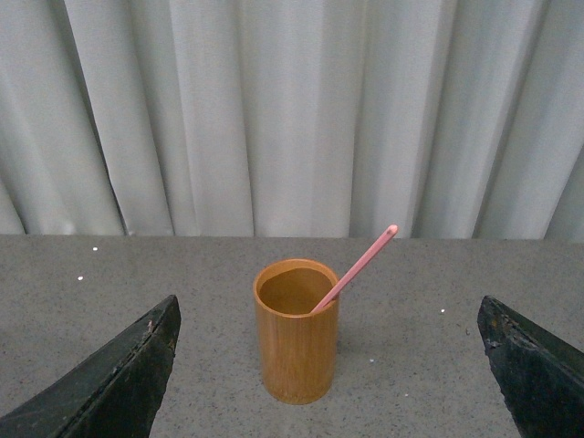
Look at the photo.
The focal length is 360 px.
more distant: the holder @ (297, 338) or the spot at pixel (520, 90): The spot at pixel (520, 90).
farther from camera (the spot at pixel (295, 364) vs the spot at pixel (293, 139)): The spot at pixel (293, 139).
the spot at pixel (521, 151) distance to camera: 24 inches.
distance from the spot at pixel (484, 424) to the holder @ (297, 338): 8 inches.
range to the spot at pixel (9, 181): 25 inches.
